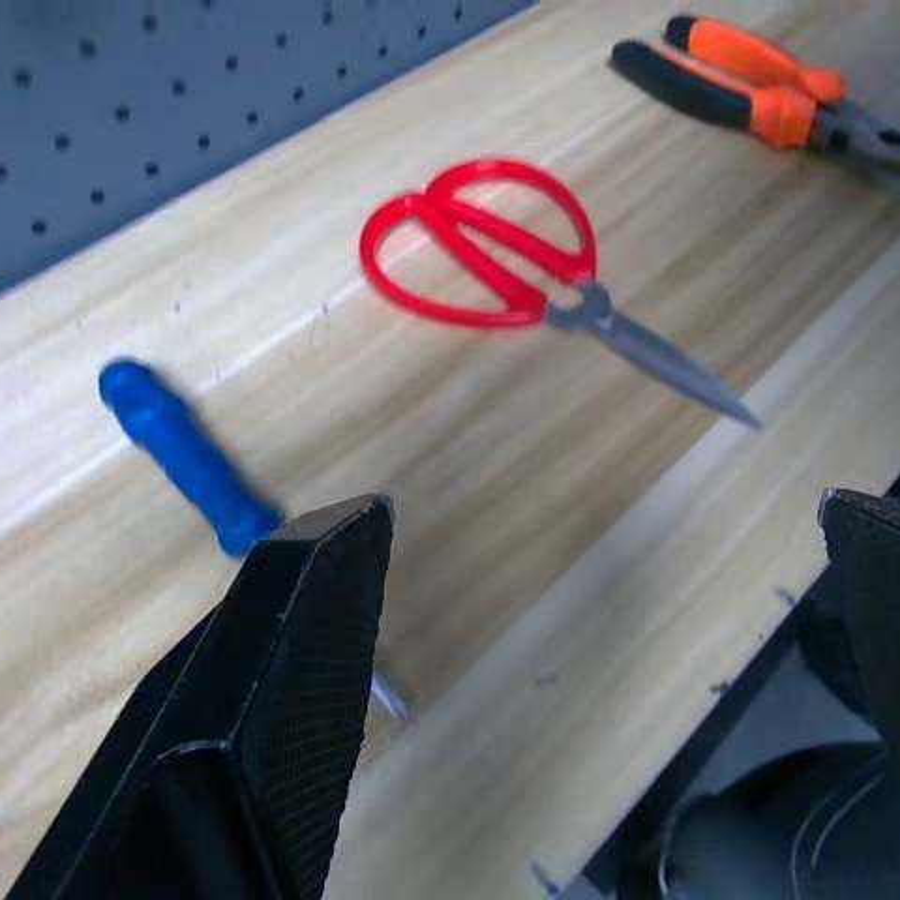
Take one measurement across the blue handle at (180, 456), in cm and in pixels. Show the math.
Physical size ≈ 1.6 cm
Edge pixels: (165, 470), (206, 435)
Apparent size = √((206 − 165)² + (470 − 435)²) = 54 px
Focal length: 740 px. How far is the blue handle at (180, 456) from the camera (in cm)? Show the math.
Depth = focal length × physical size / apparent size = 740 × 1.6 / 54 = 21.9 cm
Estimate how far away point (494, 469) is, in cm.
23.6
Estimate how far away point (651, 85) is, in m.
0.341
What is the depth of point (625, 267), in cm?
28.3
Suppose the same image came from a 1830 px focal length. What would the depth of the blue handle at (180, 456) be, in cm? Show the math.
Depth = focal length × physical size / apparent size = 1830 × 1.6 / 54 = 54.2 cm
